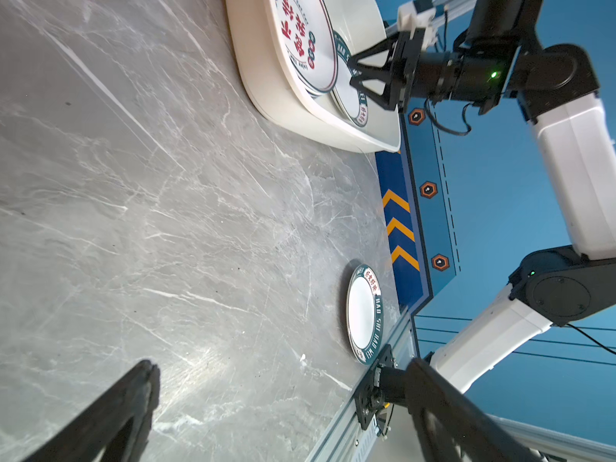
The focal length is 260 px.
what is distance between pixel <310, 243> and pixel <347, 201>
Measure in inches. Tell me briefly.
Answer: The Euclidean distance from pixel <310, 243> to pixel <347, 201> measures 6.9 inches.
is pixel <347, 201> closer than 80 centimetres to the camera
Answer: Yes.
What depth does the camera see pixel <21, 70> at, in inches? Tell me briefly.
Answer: The distance from the camera to pixel <21, 70> is 6.2 inches.
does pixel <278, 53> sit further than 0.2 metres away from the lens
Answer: Yes.
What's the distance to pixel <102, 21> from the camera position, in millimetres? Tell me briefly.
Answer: The camera is separated from pixel <102, 21> by 203 millimetres.
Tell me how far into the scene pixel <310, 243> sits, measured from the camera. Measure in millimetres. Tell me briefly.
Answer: The distance from the camera to pixel <310, 243> is 433 millimetres.
